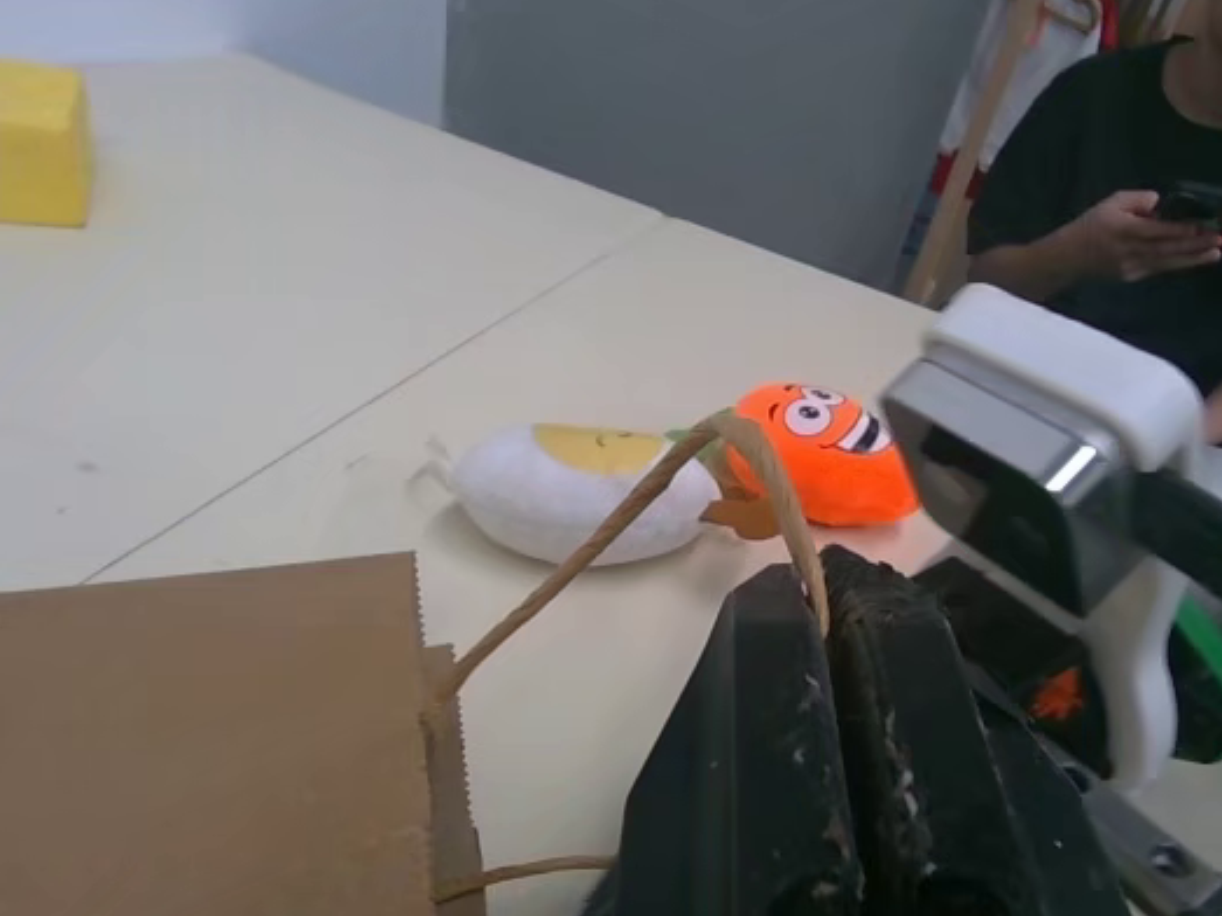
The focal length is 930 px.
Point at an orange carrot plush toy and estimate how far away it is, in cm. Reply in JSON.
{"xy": [842, 459], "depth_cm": 39.0}
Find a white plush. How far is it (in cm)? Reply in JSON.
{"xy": [540, 505], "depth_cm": 32.3}
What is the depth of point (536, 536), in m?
0.328
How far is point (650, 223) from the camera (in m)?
0.724
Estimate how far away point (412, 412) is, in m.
0.410
